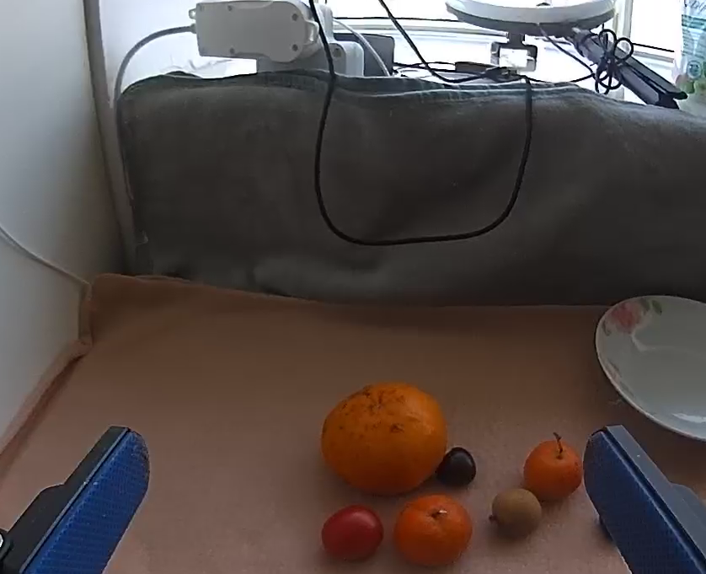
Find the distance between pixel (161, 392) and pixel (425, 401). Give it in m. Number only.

0.198

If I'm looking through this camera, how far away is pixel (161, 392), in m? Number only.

0.365

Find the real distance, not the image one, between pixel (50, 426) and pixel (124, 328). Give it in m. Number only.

0.117

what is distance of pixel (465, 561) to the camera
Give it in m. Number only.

0.252

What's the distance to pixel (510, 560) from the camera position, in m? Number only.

0.250

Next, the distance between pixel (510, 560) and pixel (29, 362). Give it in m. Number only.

0.361

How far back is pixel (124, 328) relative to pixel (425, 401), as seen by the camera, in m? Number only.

0.123

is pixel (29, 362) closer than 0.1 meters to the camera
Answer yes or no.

no

